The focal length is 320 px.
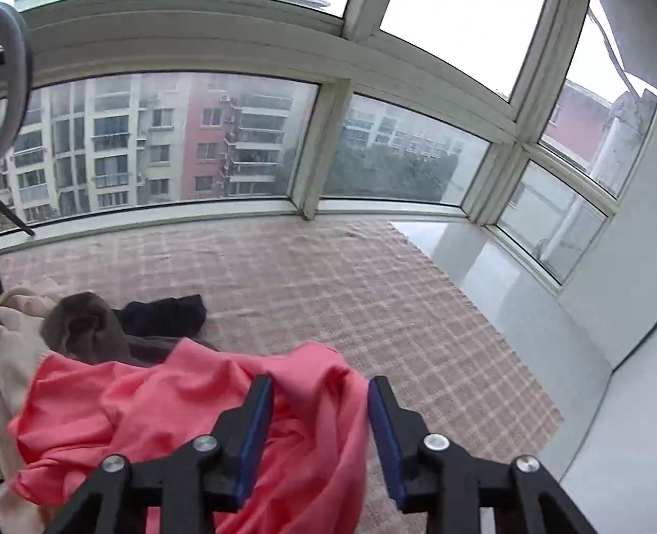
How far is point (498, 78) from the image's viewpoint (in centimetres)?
71.0

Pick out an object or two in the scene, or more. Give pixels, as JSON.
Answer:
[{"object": "coral-pink garment", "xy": [175, 421]}]

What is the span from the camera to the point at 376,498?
277 millimetres

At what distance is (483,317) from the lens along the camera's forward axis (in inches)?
23.71

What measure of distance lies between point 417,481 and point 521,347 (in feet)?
2.11

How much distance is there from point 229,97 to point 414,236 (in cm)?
54.4

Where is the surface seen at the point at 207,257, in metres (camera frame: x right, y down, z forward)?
(-0.205, -0.020, 0.512)

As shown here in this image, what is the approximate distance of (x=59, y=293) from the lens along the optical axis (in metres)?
0.35

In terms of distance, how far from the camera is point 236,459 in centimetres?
6.7

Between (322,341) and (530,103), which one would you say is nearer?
(322,341)

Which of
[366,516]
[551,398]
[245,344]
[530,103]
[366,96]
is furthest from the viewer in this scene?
[530,103]

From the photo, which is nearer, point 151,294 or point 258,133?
point 151,294

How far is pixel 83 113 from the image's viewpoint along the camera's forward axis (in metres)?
0.38

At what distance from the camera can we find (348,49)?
1.578 feet

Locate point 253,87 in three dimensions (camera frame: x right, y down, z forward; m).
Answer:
(-0.140, -0.347, 0.523)

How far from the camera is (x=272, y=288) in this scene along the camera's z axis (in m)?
0.50

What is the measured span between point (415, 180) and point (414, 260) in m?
0.32

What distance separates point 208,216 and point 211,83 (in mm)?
267
